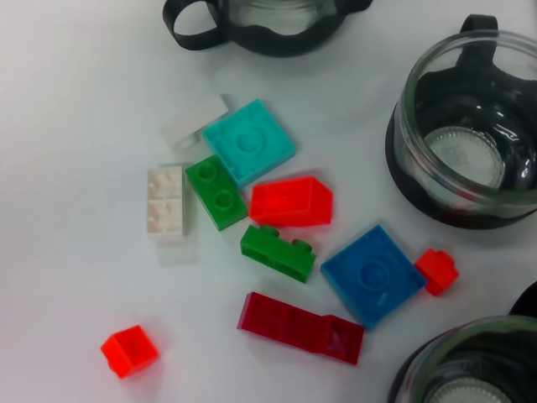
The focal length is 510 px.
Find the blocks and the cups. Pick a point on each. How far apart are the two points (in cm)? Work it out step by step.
Blocks: pixel (285, 251), depth ≈ 21.2 cm
Cups: pixel (466, 135), depth ≈ 24.2 cm
Difference across the image ≈ 10.0 cm
Depth difference = 24.2 - 21.2 = 3.0 cm
Straight-line distance = √(difference across the image² + depth difference²) = √(10.0² + 3.0²) = 10.4 cm
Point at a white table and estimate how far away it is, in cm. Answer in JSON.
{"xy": [67, 101], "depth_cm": 25.2}
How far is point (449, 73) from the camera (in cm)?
22.1
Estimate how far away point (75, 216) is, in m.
0.230
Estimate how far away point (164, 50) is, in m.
0.262
